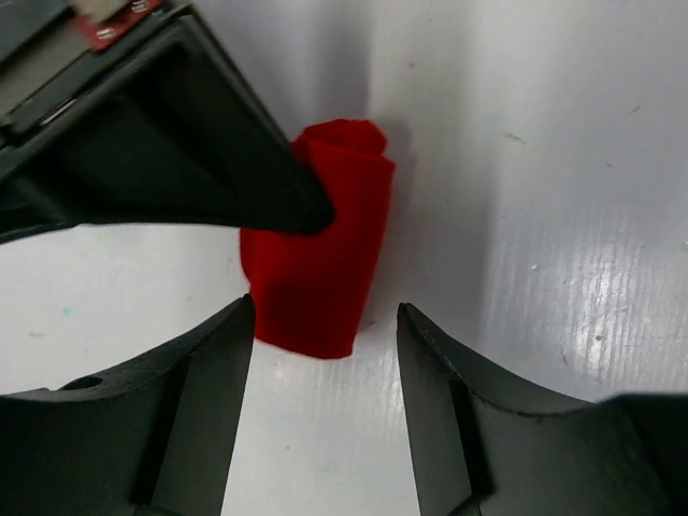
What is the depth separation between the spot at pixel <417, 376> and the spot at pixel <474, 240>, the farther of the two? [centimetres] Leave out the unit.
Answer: 5.8
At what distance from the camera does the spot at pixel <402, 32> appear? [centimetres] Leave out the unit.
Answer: 16.8
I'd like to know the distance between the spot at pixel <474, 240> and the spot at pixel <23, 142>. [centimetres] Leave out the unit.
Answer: 14.7
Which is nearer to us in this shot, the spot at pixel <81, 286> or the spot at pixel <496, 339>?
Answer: spot at pixel <496, 339>
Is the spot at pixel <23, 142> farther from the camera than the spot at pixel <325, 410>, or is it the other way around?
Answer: spot at pixel <325, 410>
